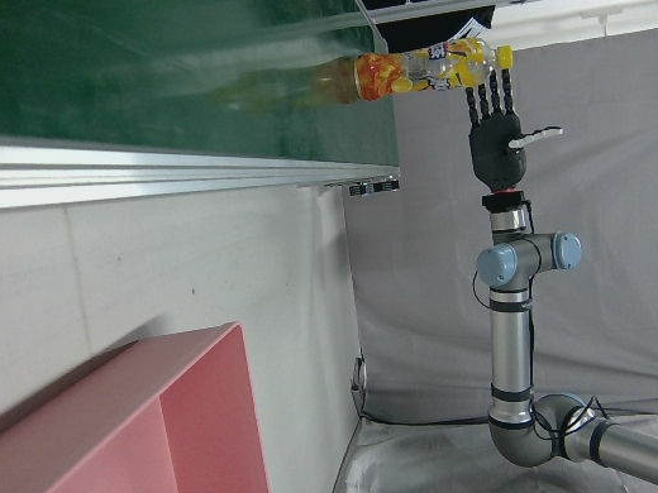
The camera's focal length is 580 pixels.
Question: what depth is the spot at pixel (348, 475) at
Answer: The distance between the lens and the spot at pixel (348, 475) is 1316 mm.

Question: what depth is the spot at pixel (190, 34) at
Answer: The distance between the lens and the spot at pixel (190, 34) is 301 mm.

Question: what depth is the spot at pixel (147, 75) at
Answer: The distance between the lens and the spot at pixel (147, 75) is 254 mm.

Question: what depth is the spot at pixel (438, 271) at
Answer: The distance between the lens and the spot at pixel (438, 271) is 1613 mm.

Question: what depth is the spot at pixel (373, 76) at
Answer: The distance between the lens and the spot at pixel (373, 76) is 895 mm.

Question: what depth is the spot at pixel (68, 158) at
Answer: The distance between the lens and the spot at pixel (68, 158) is 200 mm.

